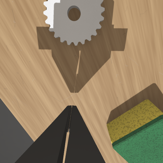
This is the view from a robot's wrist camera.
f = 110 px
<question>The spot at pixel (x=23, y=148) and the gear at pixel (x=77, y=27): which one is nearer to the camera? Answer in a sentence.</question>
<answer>The gear at pixel (x=77, y=27) is closest.</answer>
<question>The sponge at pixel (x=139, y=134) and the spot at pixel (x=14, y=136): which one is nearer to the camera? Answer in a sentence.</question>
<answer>The sponge at pixel (x=139, y=134) is closest.</answer>
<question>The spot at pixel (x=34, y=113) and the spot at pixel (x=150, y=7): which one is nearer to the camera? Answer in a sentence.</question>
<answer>The spot at pixel (x=150, y=7) is closest.</answer>
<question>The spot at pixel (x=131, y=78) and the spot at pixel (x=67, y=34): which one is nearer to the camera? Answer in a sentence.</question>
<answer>The spot at pixel (x=67, y=34) is closest.</answer>
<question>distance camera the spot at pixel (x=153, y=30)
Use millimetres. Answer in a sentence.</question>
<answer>It's roughly 111 millimetres from the lens.</answer>
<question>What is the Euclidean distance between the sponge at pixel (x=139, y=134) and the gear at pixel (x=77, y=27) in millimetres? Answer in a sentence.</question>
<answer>It's about 124 millimetres.</answer>
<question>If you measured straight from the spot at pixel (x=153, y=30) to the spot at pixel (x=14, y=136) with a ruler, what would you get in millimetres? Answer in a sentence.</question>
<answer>I'd say 1239 millimetres.</answer>
